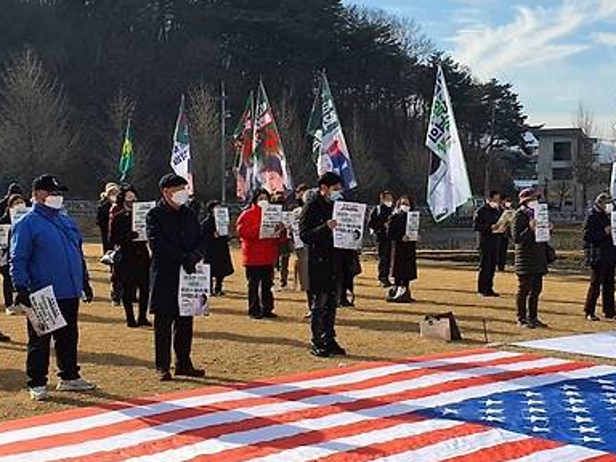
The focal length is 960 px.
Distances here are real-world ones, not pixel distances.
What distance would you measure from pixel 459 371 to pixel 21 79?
54.6 meters

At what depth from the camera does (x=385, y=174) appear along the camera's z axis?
77175 mm

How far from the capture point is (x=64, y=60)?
79.3 metres

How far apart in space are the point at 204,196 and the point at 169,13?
2342 cm

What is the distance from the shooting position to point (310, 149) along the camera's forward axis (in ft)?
221

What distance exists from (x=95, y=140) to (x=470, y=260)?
49.5 metres

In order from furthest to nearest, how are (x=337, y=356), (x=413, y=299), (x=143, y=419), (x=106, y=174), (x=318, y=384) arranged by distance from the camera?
(x=106, y=174), (x=413, y=299), (x=337, y=356), (x=318, y=384), (x=143, y=419)

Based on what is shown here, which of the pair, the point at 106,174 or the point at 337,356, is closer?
the point at 337,356

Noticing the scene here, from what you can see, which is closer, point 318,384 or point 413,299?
point 318,384

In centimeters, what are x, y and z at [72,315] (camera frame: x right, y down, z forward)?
(-221, 80, 926)

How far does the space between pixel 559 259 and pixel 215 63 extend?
54.1 metres

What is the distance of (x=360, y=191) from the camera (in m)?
68.2

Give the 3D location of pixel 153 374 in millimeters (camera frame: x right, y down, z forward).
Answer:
(-1598, 1491, 10068)

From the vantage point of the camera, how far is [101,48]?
81.0 meters

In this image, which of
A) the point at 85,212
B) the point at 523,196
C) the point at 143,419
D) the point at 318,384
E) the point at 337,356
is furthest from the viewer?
the point at 85,212

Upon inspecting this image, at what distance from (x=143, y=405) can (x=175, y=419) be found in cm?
71

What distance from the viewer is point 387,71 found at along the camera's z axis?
78862 millimetres

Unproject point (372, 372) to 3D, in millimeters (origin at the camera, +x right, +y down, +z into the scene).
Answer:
(676, 1477, 9936)

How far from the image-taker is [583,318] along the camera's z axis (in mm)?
14531

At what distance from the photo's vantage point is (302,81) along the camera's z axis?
2976 inches

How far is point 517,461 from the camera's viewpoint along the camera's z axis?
6447mm

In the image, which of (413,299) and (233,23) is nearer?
(413,299)

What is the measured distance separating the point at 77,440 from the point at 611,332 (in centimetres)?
802
